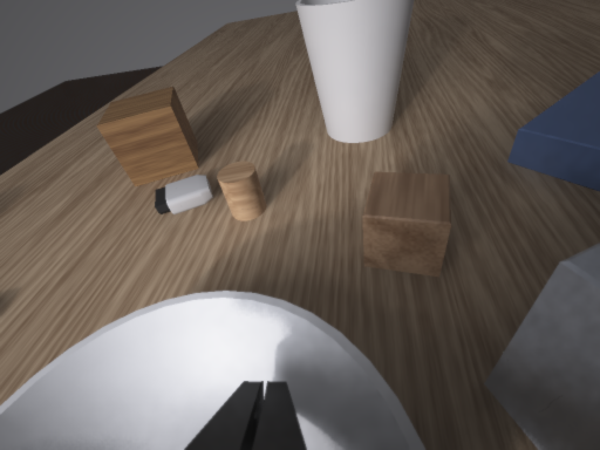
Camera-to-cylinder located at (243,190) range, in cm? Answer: 17.5
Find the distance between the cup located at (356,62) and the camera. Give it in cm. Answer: 19.4
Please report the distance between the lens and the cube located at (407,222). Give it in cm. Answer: 12.1
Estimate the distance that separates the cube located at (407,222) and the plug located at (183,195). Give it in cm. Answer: 14.5
